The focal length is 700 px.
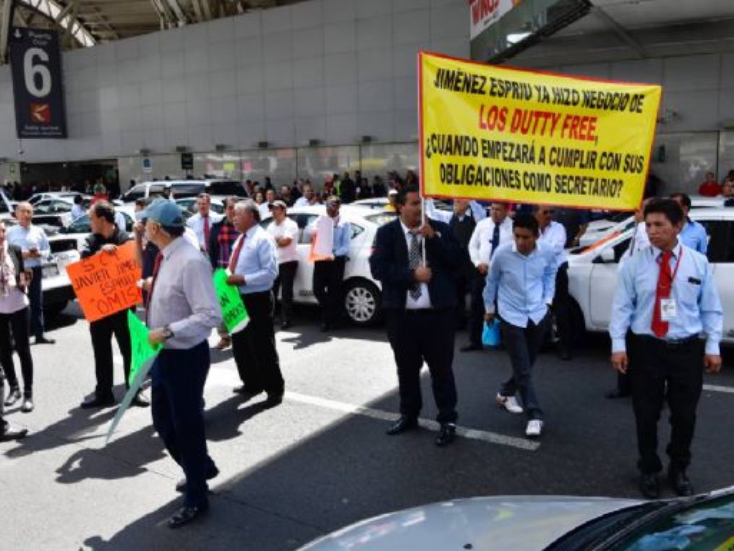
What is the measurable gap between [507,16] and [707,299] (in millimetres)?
12695

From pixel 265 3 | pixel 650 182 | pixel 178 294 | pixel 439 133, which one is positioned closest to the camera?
pixel 178 294

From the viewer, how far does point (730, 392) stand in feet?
21.8

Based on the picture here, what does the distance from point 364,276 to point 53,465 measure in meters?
5.16

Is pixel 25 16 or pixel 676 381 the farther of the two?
pixel 25 16

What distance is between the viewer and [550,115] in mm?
5350

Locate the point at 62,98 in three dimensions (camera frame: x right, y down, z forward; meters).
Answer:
(-14.93, -8.69, 33.71)

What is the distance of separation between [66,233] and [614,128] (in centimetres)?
935

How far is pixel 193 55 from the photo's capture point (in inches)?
1179

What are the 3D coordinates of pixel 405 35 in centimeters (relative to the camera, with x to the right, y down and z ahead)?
(132, -825, 2401)

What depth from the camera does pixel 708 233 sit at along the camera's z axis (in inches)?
292

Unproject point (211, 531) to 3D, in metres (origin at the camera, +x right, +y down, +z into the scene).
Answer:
(-0.95, 1.56, 4.22)

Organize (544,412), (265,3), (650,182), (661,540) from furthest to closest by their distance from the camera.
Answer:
(265,3) > (650,182) > (544,412) > (661,540)

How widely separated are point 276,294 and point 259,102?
19254mm

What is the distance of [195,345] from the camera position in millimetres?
4301

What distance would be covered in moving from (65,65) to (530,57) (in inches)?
986

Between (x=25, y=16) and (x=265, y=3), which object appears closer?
(x=265, y=3)

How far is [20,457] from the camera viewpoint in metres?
5.49

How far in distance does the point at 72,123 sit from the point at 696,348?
36.3 metres

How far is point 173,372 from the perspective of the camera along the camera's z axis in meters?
4.27

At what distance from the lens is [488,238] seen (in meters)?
8.10

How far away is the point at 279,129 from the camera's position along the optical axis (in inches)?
1092

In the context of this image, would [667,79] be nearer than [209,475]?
No
